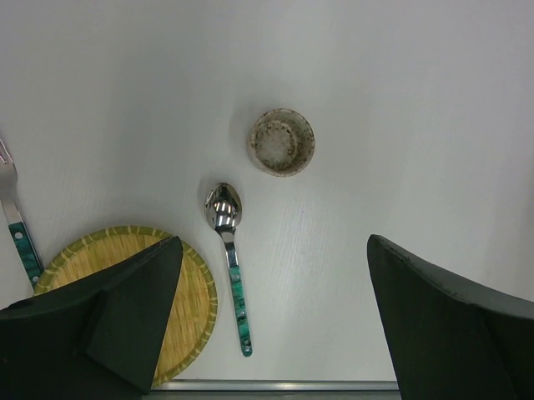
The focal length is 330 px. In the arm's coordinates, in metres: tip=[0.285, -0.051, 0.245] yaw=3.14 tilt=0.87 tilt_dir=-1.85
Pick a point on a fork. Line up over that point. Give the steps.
Fork: at (19, 232)
Spot straight below the gripper: (216, 209)
Offset right in the image ≈ -0.189 m
Offset up in the image ≈ -0.019 m
Image right, in the arm's axes = (cos(yaw), sin(yaw)) = (cos(3.14), sin(3.14)) = (-1.000, 0.002)
Image up, in the arm's axes = (-sin(yaw), cos(yaw)) = (-0.002, -1.000)
Move = offset right × image right + offset up × image up = -0.189 × (-1.000, 0.002) + (-0.019) × (-0.002, -1.000) = (0.189, 0.019) m
New position = tip + move = (0.285, -0.051) + (0.189, 0.019) = (0.474, -0.032) m
Distance to move = √(0.189² + 0.019²) = 0.190 m
Lined up before the move (within 0.02 m)? 0.190 ≥ 0.02, so no
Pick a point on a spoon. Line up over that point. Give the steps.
Spoon: at (223, 203)
Spot straight below the gripper: (216, 209)
Offset right in the image ≈ 0.007 m
Offset up in the image ≈ 0.006 m
Image right, in the arm's axes = (cos(yaw), sin(yaw)) = (cos(3.14), sin(3.14)) = (-1.000, 0.002)
Image up, in the arm's axes = (-sin(yaw), cos(yaw)) = (-0.002, -1.000)
Move = offset right × image right + offset up × image up = 0.007 × (-1.000, 0.002) + 0.006 × (-0.002, -1.000) = (-0.007, -0.006) m
New position = tip + move = (0.285, -0.051) + (-0.007, -0.006) = (0.278, -0.057) m
Distance to move = √((-0.007)² + (-0.006)²) = 0.009 m
Lined up before the move (within 0.02 m)? 0.009 < 0.02, so yes
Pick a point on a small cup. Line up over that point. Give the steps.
Small cup: at (280, 146)
Spot straight below the gripper: (216, 209)
Offset right in the image ≈ 0.077 m
Offset up in the image ≈ 0.071 m
Image right, in the arm's axes = (cos(yaw), sin(yaw)) = (cos(3.14), sin(3.14)) = (-1.000, 0.002)
Image up, in the arm's axes = (-sin(yaw), cos(yaw)) = (-0.002, -1.000)
Move = offset right × image right + offset up × image up = 0.077 × (-1.000, 0.002) + 0.071 × (-0.002, -1.000) = (-0.077, -0.071) m
New position = tip + move = (0.285, -0.051) + (-0.077, -0.071) = (0.208, -0.122) m
Distance to move = √((-0.077)² + (-0.071)²) = 0.105 m
Lined up before the move (within 0.02 m)? 0.105 ≥ 0.02, so no
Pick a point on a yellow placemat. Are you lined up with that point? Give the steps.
Yellow placemat: at (98, 250)
Spot straight below the gripper: (216, 209)
Offset right in the image ≈ -0.118 m
Offset up in the image ≈ -0.039 m
Image right, in the arm's axes = (cos(yaw), sin(yaw)) = (cos(3.14), sin(3.14)) = (-1.000, 0.002)
Image up, in the arm's axes = (-sin(yaw), cos(yaw)) = (-0.002, -1.000)
Move = offset right × image right + offset up × image up = -0.118 × (-1.000, 0.002) + (-0.039) × (-0.002, -1.000) = (0.118, 0.039) m
New position = tip + move = (0.285, -0.051) + (0.118, 0.039) = (0.403, -0.012) m
Distance to move = √(0.118² + 0.039²) = 0.124 m
Lined up (within 0.02 m)? 0.124 ≥ 0.02, so no
